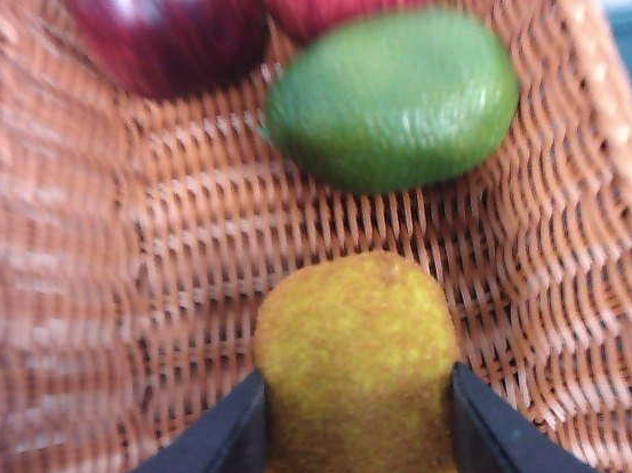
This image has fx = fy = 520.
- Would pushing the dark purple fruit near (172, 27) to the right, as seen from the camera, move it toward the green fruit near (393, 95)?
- yes
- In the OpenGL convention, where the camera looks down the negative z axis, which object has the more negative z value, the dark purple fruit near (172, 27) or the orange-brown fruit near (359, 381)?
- the dark purple fruit
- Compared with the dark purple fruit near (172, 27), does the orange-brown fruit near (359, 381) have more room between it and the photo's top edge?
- yes
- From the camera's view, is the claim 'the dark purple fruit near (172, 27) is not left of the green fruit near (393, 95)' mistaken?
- yes
